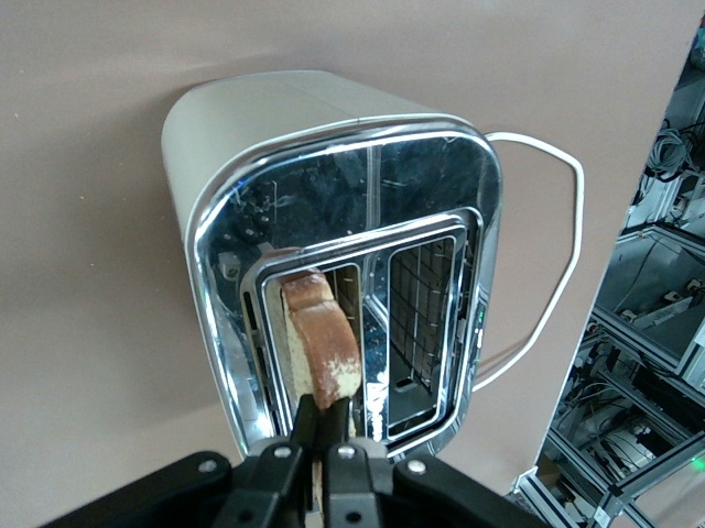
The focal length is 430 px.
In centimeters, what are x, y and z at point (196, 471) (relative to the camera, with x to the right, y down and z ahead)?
(-4.0, 5.2, 10.6)

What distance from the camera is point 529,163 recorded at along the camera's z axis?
45.5 cm

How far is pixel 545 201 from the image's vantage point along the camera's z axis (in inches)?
19.55

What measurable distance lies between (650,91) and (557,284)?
0.26 meters

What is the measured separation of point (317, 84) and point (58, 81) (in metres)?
0.16

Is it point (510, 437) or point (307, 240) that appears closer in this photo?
point (307, 240)

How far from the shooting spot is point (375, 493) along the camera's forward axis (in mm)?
95

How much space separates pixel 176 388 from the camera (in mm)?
401

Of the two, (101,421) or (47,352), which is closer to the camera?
(47,352)

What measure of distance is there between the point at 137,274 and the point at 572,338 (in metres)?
0.64

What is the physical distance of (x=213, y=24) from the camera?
0.27 m

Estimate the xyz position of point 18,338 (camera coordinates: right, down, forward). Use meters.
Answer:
(-0.253, 0.054, 0.316)

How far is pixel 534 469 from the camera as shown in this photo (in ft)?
2.95

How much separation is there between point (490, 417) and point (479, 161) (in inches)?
24.12

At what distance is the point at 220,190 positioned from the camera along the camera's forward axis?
0.15 m

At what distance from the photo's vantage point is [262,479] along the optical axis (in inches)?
4.15

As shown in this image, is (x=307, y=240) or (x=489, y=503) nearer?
(x=489, y=503)
